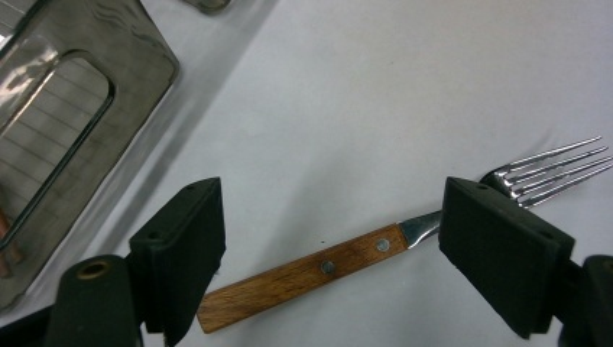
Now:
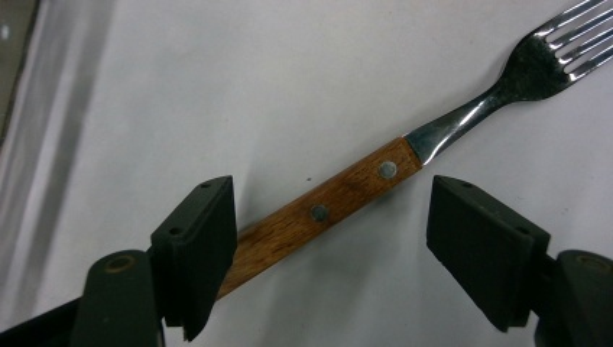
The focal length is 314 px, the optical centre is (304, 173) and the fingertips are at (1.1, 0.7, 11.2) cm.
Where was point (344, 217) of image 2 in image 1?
[346, 274]
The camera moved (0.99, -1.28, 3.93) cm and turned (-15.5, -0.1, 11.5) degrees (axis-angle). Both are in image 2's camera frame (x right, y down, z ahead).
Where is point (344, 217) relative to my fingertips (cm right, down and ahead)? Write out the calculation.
Match in image 1: (346, 274)
Lens distortion: small
Without the rotation = (346, 274) rotated by (15.5, 0.1, -11.5) degrees = (355, 177)
Disparity in y = 177 − 217 = -40 px
Pixels from centre = 177 − 173 = 4 px
Depth = (focal length × move down − pixels from centre × move ahead) ÷ disparity = (314 × (-1.28) − 4 × 3.93) ÷ (-40) = (-401.92 − 15.72) ÷ (-40) = -417.64 ÷ (-40) = 10.4 cm
Right of the camera = (x − centre x) × depth ÷ focal length = (344 − 304) × 10.4 ÷ 314 = 1.3 cm
Down from the camera = (y − centre y) × depth ÷ focal length = (217 − 173) × 10.4 ÷ 314 = 1.5 cm
From the fingertips = (right, down, depth) − fingertips = (1.3, 1.5, 10.4) − (1.1, 0.7, 11.2) = (0.2, 0.8, -0.8) cm
Is that point where the fingertips would close? yes
